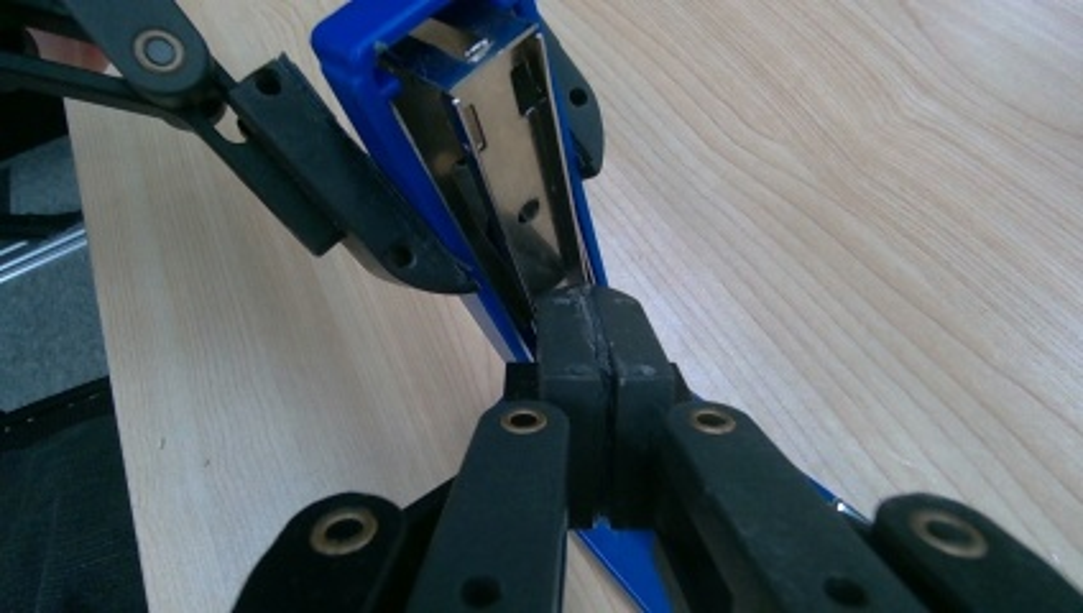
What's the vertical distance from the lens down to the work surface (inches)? The camera is at 6.6 in.
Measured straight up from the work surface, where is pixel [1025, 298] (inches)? Its height is 0.0 in.
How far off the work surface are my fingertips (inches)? The tips are 2.6 in up.
